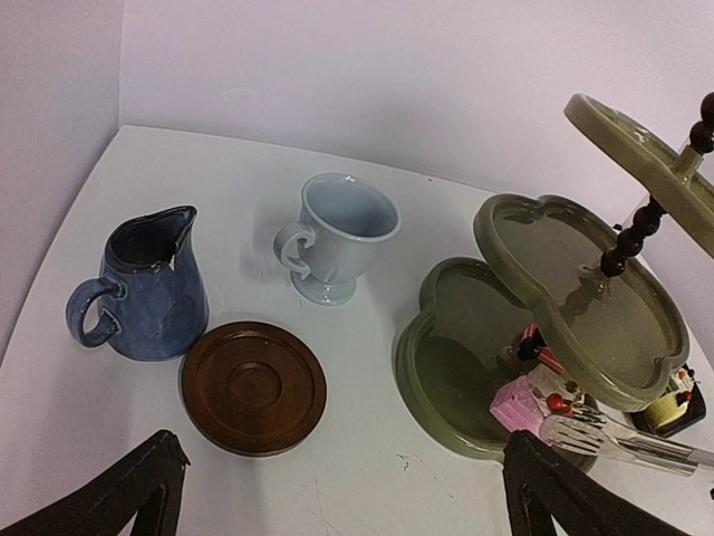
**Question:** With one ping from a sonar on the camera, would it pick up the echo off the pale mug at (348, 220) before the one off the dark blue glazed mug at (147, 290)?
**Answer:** no

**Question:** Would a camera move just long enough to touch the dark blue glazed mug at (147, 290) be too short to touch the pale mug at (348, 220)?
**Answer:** yes

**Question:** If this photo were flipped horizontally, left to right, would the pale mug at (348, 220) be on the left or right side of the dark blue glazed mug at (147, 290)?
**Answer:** left

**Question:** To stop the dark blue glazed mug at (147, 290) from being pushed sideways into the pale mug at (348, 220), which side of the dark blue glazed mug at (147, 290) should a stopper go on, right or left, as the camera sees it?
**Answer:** right

